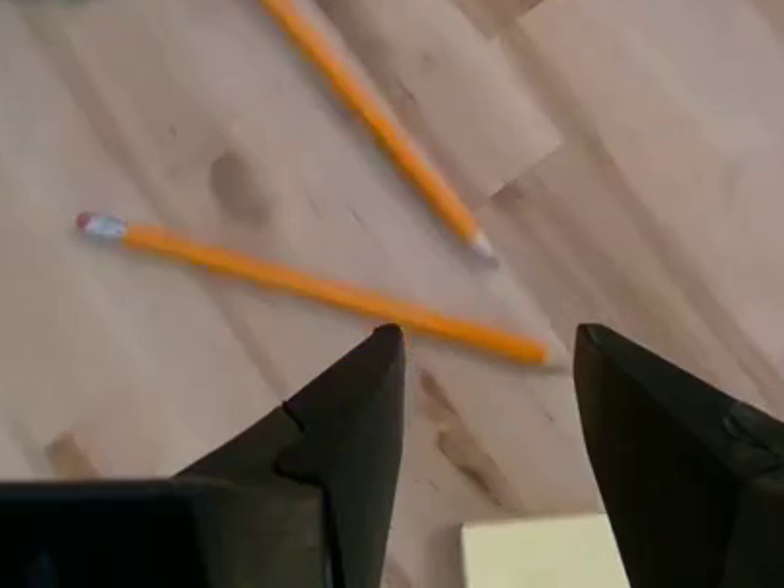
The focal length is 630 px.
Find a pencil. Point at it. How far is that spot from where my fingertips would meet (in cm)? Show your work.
Where the fingertips would meet: at (499, 348), depth: about 10.9 cm
Pencil: at (142, 238), depth: about 23.2 cm
Forward = object depth - fingertip depth = 23.2 - 10.9 = 12.3 cm
Right of the fingertips: about -11.9 cm
Down from the fingertips: about -1.9 cm
Total distance = sqrt(forward^2 + right^2 + down^2) = sqrt(12.3^2 + (-11.9)^2 + (-1.9)^2) = 17.2 cm
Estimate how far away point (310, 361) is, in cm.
22.5
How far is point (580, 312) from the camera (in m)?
0.222
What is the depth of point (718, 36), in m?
0.234
